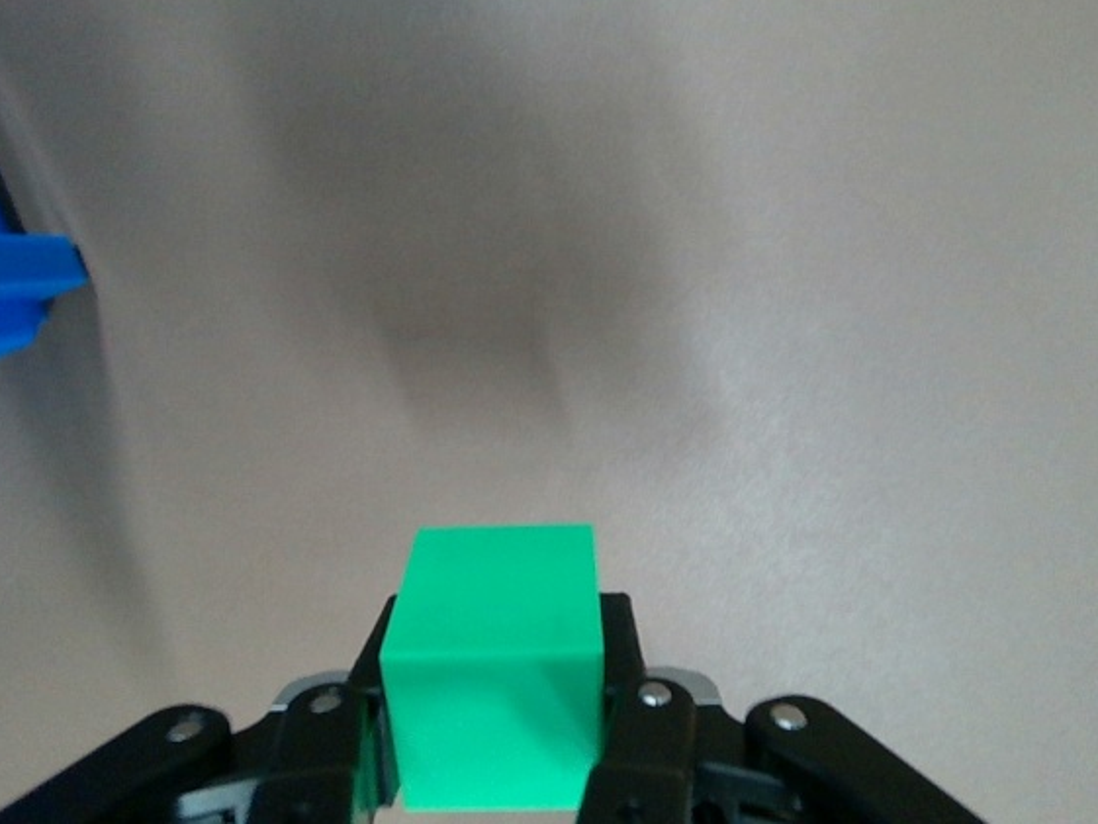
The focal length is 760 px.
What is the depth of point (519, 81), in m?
0.23
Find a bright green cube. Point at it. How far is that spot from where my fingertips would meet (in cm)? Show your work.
Where the fingertips would meet: pixel (508, 633), depth ≈ 16.4 cm
Bright green cube: pixel (490, 656), depth ≈ 11.2 cm
Forward = object depth − fingertip depth = 11.2 − 16.4 = -5.2 cm
Right of the fingertips ≈ 0.1 cm
Down from the fingertips ≈ -1.5 cm
Straight-line distance = √(forward² + right² + down²) = √((-5.2)² + 0.1² + (-1.5)²) = 5.4 cm
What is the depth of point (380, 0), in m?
0.24
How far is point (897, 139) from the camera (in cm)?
22.6
